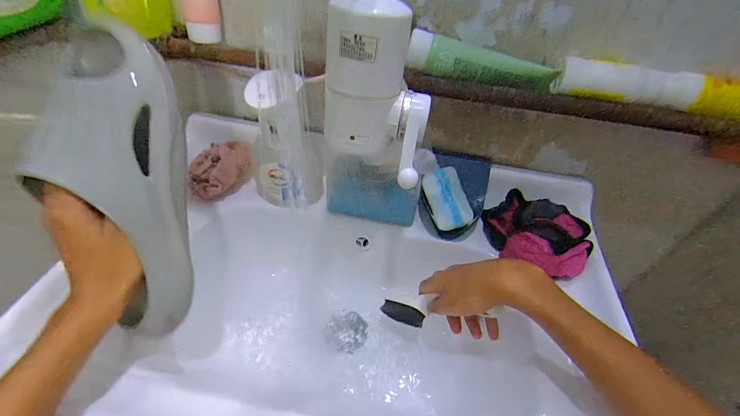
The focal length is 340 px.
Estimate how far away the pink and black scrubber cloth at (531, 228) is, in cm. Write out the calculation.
Endpoints: (482, 210), (590, 254)
Actual size ≈ 15.0 cm
Size in pixels = √((590 − 482)² + (254 − 210)²) = 117 px
Distance = focal length × actual size / size in pixels = 340 × 15.0 / 117 = 43.6 cm
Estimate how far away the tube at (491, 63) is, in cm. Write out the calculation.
Endpoints: (408, 48), (549, 89)
Actual size ≈ 16.8 cm
Size in pixels = √((549 − 408)² + (89 − 48)²) = 147 px
Distance = focal length × actual size / size in pixels = 340 × 16.8 / 147 = 38.9 cm
